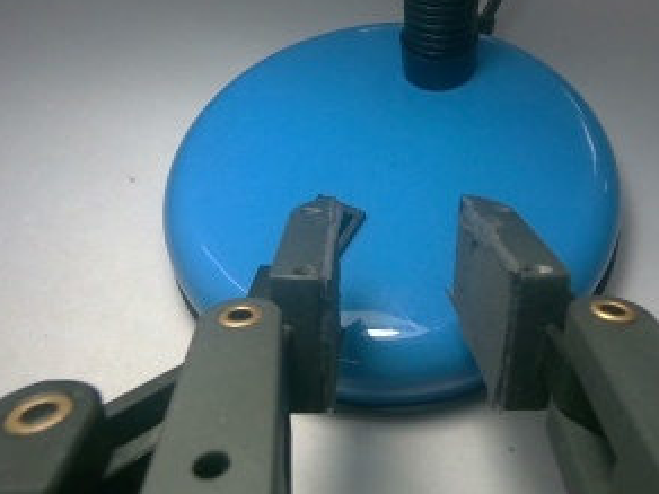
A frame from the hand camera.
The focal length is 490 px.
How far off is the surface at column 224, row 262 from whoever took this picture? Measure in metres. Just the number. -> 0.131
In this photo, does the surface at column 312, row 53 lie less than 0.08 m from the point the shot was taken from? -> no
